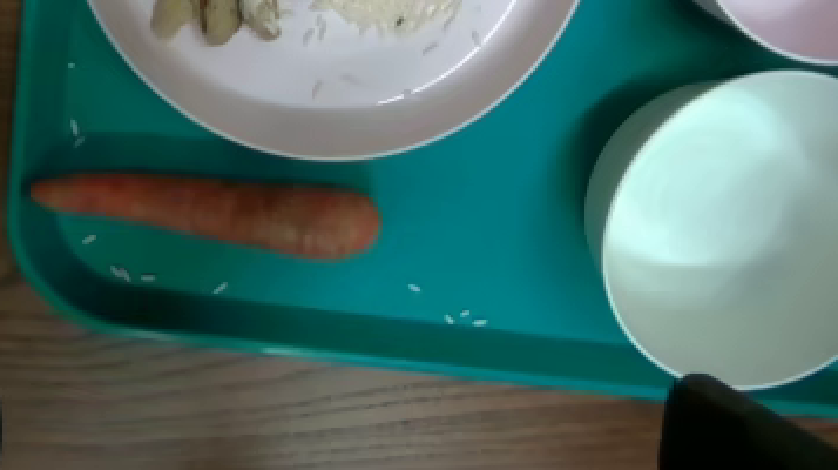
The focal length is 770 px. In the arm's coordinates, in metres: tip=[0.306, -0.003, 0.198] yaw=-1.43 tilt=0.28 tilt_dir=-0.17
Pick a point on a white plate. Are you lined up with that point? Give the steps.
White plate: at (348, 97)
Where the gripper would land: (287, 129)
Gap right in the image ≈ 0.024 m
Gap up in the image ≈ 0.010 m
Image right, in the arm's axes = (cos(yaw), sin(yaw)) = (cos(-1.43), sin(-1.43)) = (0.140, -0.990)
Image up, in the arm's axes = (-sin(yaw), cos(yaw)) = (0.990, 0.140)
Move = gap right × image right + gap up × image up = 0.024 × (0.140, -0.990) + 0.010 × (0.990, 0.140) = (0.013, -0.022) m
Target = tip + move = (0.306, -0.003) + (0.013, -0.022) = (0.319, -0.025) m
Length of the move = √(0.013² + (-0.022)²) = 0.026 m
Lined up (within 0.02 m)? 0.026 ≥ 0.02, so no
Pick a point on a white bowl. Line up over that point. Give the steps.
White bowl: at (757, 177)
Where the gripper would land: (287, 129)
Gap right in the image ≈ 0.193 m
Gap up in the image ≈ -0.024 m
Image right, in the arm's axes = (cos(yaw), sin(yaw)) = (cos(-1.43), sin(-1.43)) = (0.140, -0.990)
Image up, in the arm's axes = (-sin(yaw), cos(yaw)) = (0.990, 0.140)
Move = gap right × image right + gap up × image up = 0.193 × (0.140, -0.990) + (-0.024) × (0.990, 0.140) = (0.003, -0.194) m
Target = tip + move = (0.306, -0.003) + (0.003, -0.194) = (0.309, -0.197) m
Length of the move = √(0.003² + (-0.194)²) = 0.194 m
Lined up before the move (within 0.02 m)? 0.194 ≥ 0.02, so no
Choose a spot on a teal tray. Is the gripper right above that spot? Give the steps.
Teal tray: at (480, 193)
Where the gripper would land: (287, 129)
Gap right in the image ≈ 0.078 m
Gap up in the image ≈ -0.030 m
Image right, in the arm's axes = (cos(yaw), sin(yaw)) = (cos(-1.43), sin(-1.43)) = (0.140, -0.990)
Image up, in the arm's axes = (-sin(yaw), cos(yaw)) = (0.990, 0.140)
Move = gap right × image right + gap up × image up = 0.078 × (0.140, -0.990) + (-0.030) × (0.990, 0.140) = (-0.019, -0.081) m
Target = tip + move = (0.306, -0.003) + (-0.019, -0.081) = (0.287, -0.084) m
Length of the move = √((-0.019)² + (-0.081)²) = 0.083 m
Lined up (within 0.02 m)? 0.083 ≥ 0.02, so no
